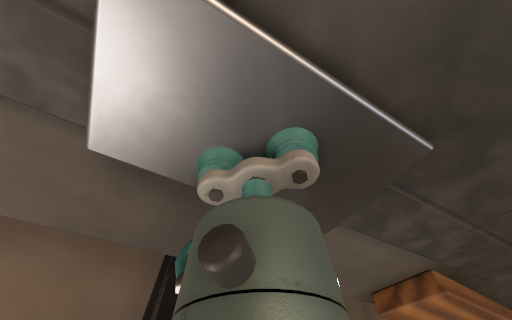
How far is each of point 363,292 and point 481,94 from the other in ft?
1.038

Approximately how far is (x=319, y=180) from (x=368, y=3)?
102 mm

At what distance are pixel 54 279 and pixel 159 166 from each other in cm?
155.7

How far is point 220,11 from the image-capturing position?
0.276 feet

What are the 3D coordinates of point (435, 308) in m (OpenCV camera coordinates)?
(0.246, 0.203, 0.270)

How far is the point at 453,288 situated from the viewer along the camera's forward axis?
0.262m

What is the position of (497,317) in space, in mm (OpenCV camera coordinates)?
(367, 240, 300)

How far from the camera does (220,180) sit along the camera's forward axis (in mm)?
108

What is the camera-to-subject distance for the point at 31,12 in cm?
9.4

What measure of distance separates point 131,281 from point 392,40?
1649mm

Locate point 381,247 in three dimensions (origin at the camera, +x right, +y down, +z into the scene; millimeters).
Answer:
(149, 104, 235)

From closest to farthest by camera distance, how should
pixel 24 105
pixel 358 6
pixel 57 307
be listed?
pixel 358 6
pixel 24 105
pixel 57 307

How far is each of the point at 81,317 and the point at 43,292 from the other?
23.7cm

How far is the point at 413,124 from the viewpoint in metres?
0.133

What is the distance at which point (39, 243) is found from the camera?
1.161m

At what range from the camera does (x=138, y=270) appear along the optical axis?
1.304 metres

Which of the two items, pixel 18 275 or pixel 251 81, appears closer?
pixel 251 81

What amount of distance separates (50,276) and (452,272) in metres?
1.693

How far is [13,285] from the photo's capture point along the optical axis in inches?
39.38

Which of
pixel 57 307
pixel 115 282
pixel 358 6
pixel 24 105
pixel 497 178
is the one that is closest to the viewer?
pixel 358 6

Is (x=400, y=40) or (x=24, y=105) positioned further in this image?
(x=24, y=105)

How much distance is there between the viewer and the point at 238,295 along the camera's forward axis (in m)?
0.044

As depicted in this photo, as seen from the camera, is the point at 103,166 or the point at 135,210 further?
the point at 135,210
